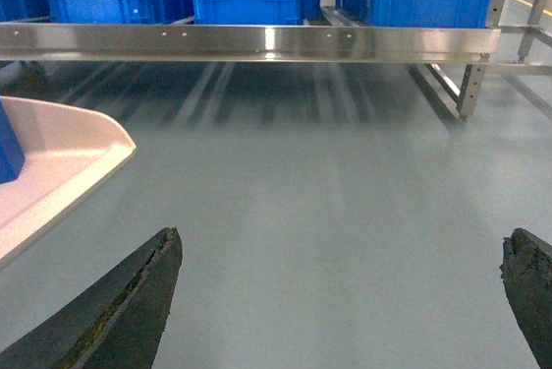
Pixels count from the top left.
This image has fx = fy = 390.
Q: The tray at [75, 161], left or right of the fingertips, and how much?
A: left 18.9 cm
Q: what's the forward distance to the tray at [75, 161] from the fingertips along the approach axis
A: roughly 17.9 cm
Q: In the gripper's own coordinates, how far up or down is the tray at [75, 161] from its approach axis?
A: down 8.5 cm
